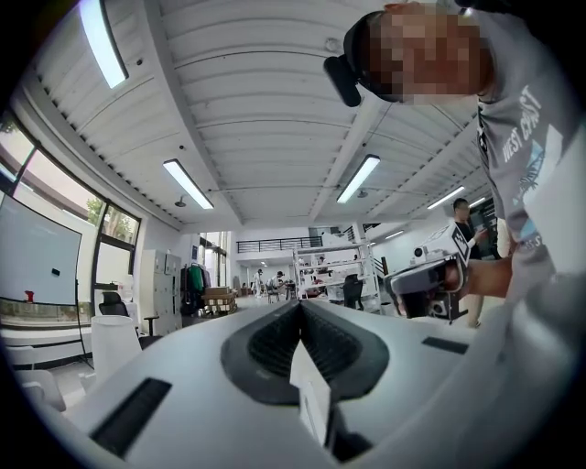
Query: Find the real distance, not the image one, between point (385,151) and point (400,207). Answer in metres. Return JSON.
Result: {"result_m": 2.817}
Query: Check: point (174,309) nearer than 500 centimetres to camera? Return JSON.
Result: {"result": true}
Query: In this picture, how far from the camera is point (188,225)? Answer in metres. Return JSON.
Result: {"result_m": 3.403}
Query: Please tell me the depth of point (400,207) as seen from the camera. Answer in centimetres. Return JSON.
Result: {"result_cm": 380.2}
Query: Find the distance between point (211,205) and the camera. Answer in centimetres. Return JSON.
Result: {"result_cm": 215.3}
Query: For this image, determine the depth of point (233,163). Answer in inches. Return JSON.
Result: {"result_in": 72.3}
